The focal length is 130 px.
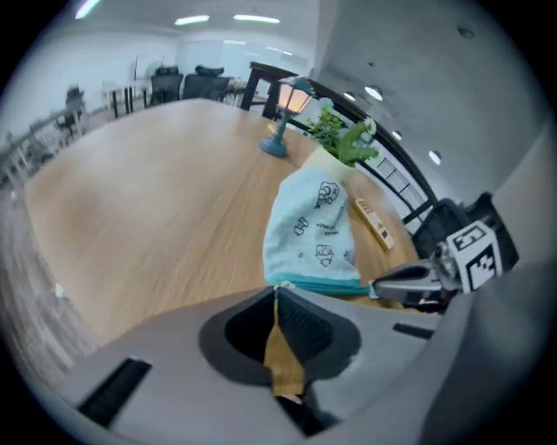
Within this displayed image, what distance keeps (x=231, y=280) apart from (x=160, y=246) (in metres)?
0.080

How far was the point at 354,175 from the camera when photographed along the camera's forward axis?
1.703 feet

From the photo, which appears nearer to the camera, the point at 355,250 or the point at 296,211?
the point at 296,211

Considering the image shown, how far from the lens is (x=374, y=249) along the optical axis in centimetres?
25.0

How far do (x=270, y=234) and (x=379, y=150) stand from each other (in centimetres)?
33.3

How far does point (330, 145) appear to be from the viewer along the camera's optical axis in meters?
0.235

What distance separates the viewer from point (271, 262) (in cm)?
14.0

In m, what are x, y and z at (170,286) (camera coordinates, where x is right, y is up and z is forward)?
(-0.096, -0.057, 0.090)

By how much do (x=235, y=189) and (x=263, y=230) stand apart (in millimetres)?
79

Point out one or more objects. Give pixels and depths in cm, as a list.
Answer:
- plant (343, 143): 22.4 cm
- pouch (314, 226): 17.4 cm

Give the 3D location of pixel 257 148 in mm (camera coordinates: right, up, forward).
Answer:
(-50, 181, 292)

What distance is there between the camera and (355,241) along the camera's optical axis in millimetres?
235

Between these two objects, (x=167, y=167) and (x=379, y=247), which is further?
(x=379, y=247)

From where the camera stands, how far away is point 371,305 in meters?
0.162

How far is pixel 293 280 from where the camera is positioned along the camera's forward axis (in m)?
0.133

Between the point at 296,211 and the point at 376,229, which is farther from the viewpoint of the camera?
the point at 376,229

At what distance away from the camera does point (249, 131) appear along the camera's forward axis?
344 mm

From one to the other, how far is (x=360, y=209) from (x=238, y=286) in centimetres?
32.0
